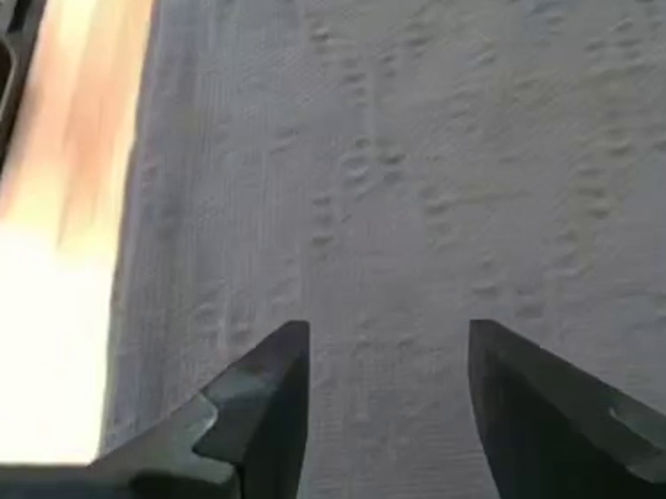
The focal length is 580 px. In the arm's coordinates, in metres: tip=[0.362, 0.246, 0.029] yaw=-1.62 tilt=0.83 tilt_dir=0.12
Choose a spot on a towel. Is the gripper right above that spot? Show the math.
Towel: at (519, 132)
Going straight down, the gripper lands at: (409, 398)
Error right in the picture ≈ 0.036 m
Error up in the picture ≈ 0.076 m
Picture right, in the arm's axes = (cos(yaw), sin(yaw)) = (cos(-1.62), sin(-1.62)) = (-0.049, -0.999)
Picture up, in the arm's axes = (-sin(yaw), cos(yaw)) = (0.999, -0.049)
Move = error right * picture right + error up * picture up = 0.036 * (-0.049, -0.999) + 0.076 * (0.999, -0.049) = (0.074, -0.040) m
New position = tip + move = (0.362, 0.246) + (0.074, -0.040) = (0.436, 0.206) m
Length of the move = sqrt(0.074^2 + (-0.040)^2) = 0.084 m
Lined up (within 0.02 m)? 0.084 >= 0.02, so no
